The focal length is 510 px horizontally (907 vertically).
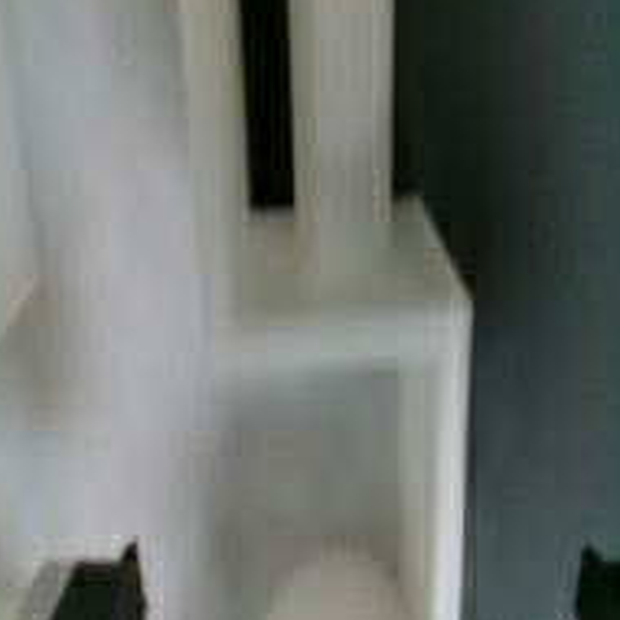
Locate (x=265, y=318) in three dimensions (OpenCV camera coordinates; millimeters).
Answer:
(-6, 1, 68)

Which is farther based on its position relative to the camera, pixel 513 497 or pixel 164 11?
pixel 513 497

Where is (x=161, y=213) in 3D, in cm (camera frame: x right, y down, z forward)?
(-2.6, -0.9, 9.1)

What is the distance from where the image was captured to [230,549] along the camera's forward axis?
0.346ft

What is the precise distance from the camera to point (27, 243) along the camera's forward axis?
0.089 m

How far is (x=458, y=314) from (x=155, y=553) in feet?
0.226

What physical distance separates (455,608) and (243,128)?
0.181ft

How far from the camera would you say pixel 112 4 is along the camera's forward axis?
0.084 meters

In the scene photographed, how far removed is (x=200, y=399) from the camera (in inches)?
3.87

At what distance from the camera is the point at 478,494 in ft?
0.357

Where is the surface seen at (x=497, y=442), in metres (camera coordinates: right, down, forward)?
(0.039, 0.016, 0.106)

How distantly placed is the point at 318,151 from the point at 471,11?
0.035m

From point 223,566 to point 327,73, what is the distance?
6.3 centimetres

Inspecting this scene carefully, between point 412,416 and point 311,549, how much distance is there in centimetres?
3.0

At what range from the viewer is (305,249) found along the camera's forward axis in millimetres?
79

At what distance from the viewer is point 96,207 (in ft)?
0.296

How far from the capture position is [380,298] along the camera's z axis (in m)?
0.071

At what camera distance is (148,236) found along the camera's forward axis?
0.300 feet

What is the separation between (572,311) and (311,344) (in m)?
0.062

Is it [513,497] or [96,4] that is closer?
[96,4]

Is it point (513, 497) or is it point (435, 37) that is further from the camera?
point (513, 497)
